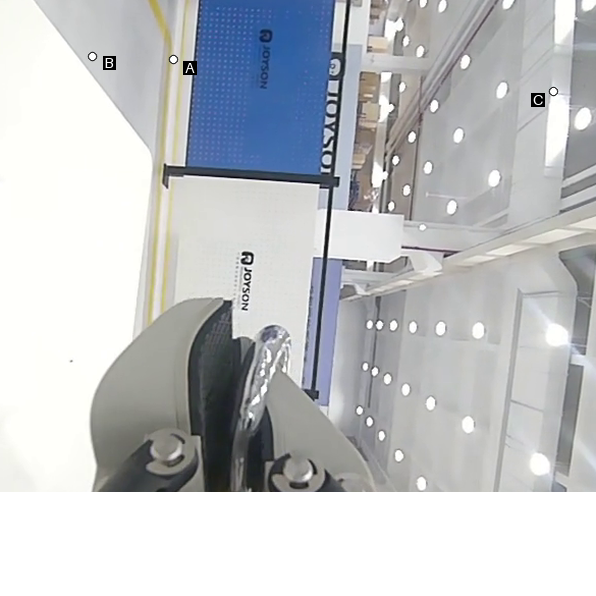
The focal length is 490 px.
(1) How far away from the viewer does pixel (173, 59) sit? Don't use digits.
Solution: Three hundred forty-seven centimetres
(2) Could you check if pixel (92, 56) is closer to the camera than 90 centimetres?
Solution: No
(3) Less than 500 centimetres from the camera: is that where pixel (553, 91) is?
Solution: No
